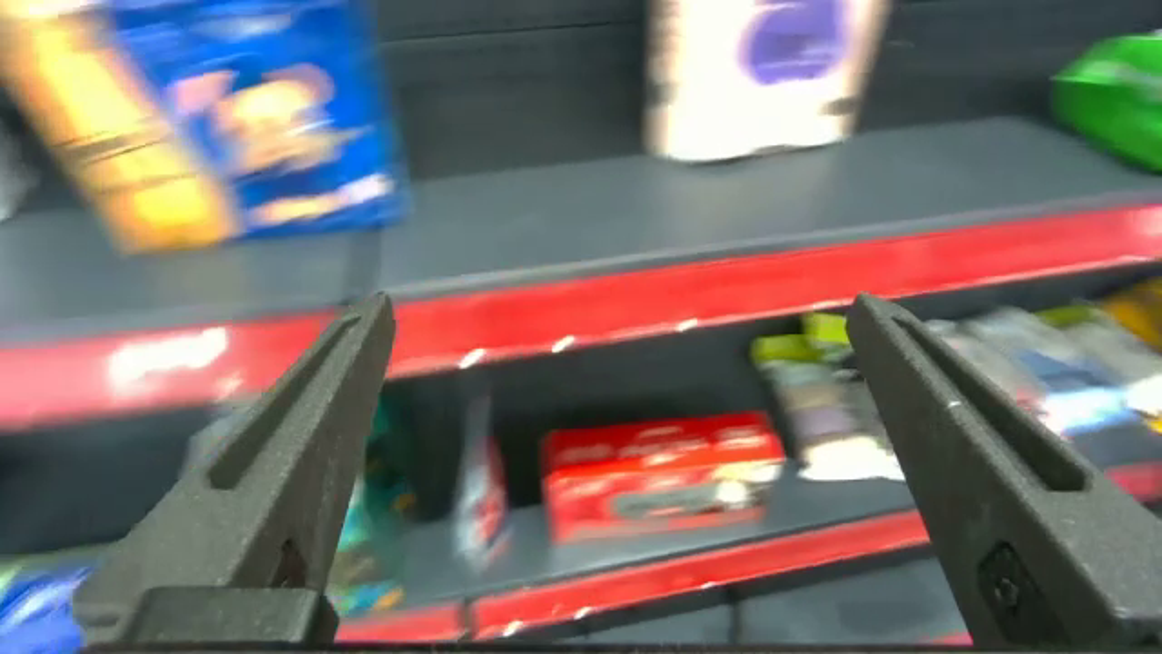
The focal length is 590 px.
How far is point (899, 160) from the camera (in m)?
0.460
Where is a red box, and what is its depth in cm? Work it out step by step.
Position in the image: (663, 475)
Edges: (543, 487), (782, 463)
Size in pixels = sqrt((782 - 543)**2 + (487 - 463)**2) = 240 px
Real size ~ 25.2 cm
Distance from the camera = focal length * real size / size in pixels = 590 * 25.2 / 240 = 62.0 cm
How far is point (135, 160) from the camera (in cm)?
35.3
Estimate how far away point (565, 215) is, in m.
0.410
